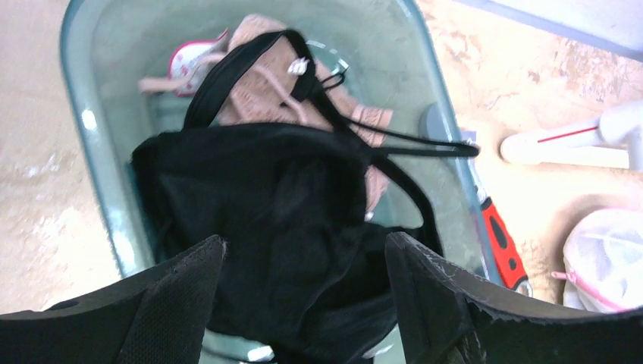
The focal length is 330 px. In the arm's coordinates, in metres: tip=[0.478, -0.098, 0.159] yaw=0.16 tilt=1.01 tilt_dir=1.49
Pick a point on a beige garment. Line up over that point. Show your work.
Beige garment: at (255, 100)
Spot straight below the gripper: (286, 238)
Offset right in the picture ≈ -0.015 m
Offset up in the picture ≈ 0.093 m
Picture right, in the arm's axes = (cos(yaw), sin(yaw)) = (cos(0.16), sin(0.16)) = (0.987, 0.159)
Picture up, in the arm's axes = (-sin(yaw), cos(yaw)) = (-0.159, 0.987)
Move = offset right · picture right + offset up · picture up = -0.015 · (0.987, 0.159) + 0.093 · (-0.159, 0.987) = (-0.030, 0.089) m
Goal = tip + move = (0.478, -0.098) + (-0.030, 0.089) = (0.448, -0.009) m
Distance to move = √((-0.030)² + 0.089²) = 0.094 m
Lined up before the move (within 0.02 m)? 0.094 ≥ 0.02, so no
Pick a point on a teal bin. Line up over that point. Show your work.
Teal bin: at (123, 34)
Spot straight below the gripper: (286, 238)
Offset right in the picture ≈ -0.112 m
Offset up in the picture ≈ 0.158 m
Picture right, in the arm's axes = (cos(yaw), sin(yaw)) = (cos(0.16), sin(0.16)) = (0.987, 0.159)
Picture up, in the arm's axes = (-sin(yaw), cos(yaw)) = (-0.159, 0.987)
Move = offset right · picture right + offset up · picture up = -0.112 · (0.987, 0.159) + 0.158 · (-0.159, 0.987) = (-0.136, 0.138) m
Goal = tip + move = (0.478, -0.098) + (-0.136, 0.138) = (0.342, 0.040) m
Distance to move = √((-0.136)² + 0.138²) = 0.194 m
Lined up before the move (within 0.02 m)? 0.194 ≥ 0.02, so no
